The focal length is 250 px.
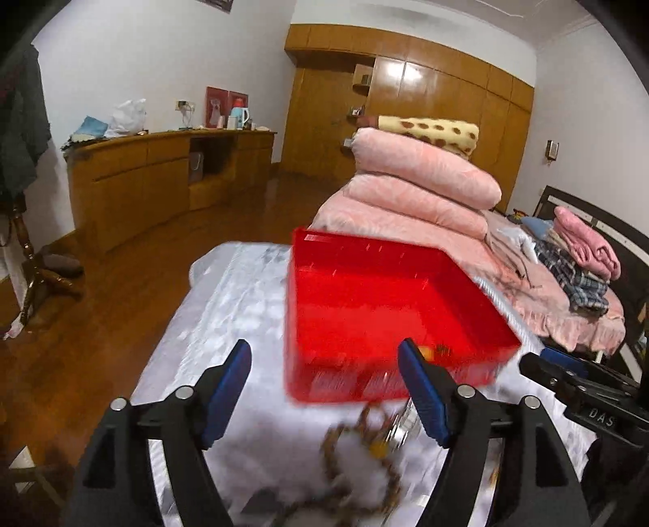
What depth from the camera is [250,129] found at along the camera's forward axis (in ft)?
6.694

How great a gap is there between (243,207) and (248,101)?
156.7 cm

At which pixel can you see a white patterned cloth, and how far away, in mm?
[227,324], 251 mm

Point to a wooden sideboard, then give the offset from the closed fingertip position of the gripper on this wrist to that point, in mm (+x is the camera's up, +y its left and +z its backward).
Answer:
(162, 174), offset (665, 1004, -1088)

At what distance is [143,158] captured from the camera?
1.015m

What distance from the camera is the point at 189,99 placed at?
1.532 m

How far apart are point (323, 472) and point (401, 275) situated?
1.059 feet

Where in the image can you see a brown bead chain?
(365,454)

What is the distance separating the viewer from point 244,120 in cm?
187.1

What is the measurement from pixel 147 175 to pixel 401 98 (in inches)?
116.17

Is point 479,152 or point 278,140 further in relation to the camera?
point 278,140

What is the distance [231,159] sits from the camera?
6.281 ft

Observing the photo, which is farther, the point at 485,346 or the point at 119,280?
the point at 119,280

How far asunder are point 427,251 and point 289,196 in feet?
7.368

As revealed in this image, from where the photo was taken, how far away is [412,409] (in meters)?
0.189

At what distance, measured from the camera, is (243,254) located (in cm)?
38.1

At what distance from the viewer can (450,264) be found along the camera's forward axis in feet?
1.178

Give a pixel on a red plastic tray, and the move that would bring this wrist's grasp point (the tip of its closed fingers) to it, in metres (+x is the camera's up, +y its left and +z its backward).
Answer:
(357,284), offset (0.023, -0.049, -0.239)

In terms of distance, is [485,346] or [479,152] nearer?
[485,346]

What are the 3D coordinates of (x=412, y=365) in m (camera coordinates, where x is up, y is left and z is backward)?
(-0.036, -0.036, -0.093)

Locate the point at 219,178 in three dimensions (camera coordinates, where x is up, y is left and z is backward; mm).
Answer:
(815, 878, -1846)
